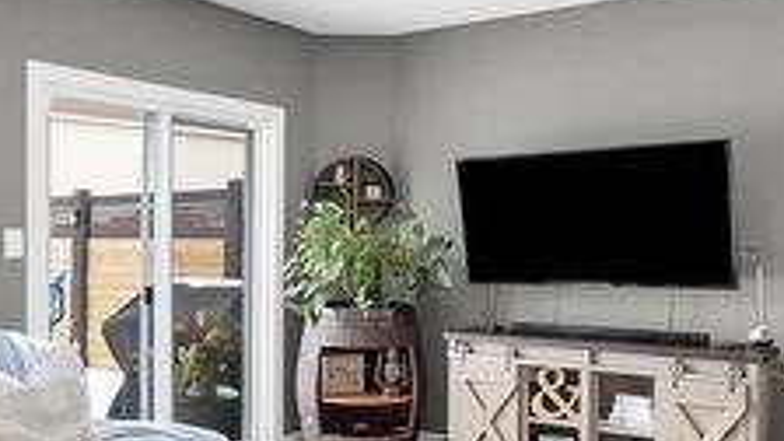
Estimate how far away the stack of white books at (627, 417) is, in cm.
428.1
